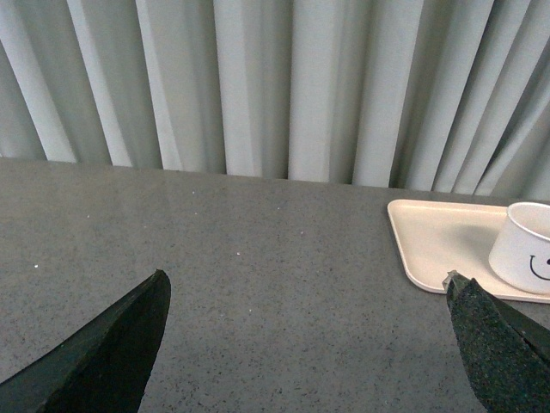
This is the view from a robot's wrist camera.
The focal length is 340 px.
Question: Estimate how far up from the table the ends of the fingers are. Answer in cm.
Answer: 23.2

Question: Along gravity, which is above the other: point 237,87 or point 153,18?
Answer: point 153,18

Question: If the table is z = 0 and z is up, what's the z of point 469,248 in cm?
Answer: 0.0

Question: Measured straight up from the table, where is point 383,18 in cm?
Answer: 29.6

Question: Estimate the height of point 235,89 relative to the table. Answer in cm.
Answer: 18.2

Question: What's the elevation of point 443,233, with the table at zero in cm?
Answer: 0.0

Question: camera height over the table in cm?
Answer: 30.2

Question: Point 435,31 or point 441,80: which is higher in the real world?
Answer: point 435,31

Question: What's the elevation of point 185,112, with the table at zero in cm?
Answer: 13.3

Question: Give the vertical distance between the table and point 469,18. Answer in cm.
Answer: 29.8

